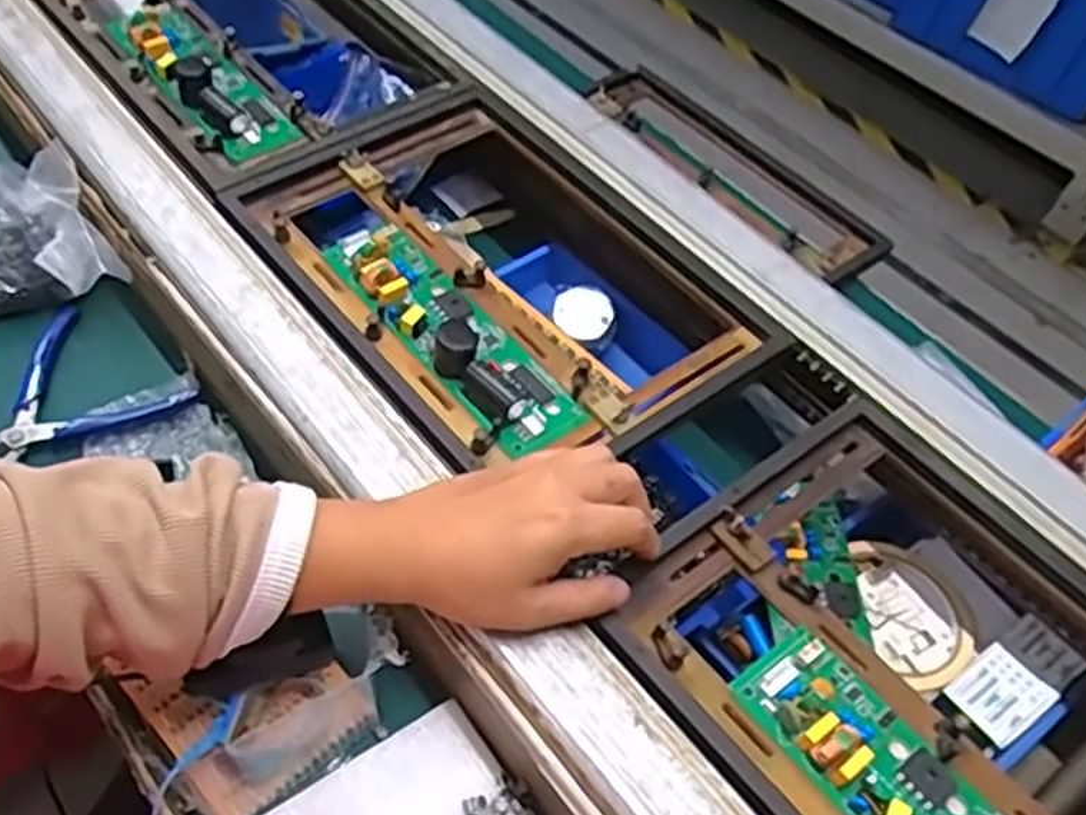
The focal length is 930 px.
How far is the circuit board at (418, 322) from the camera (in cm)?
53.0
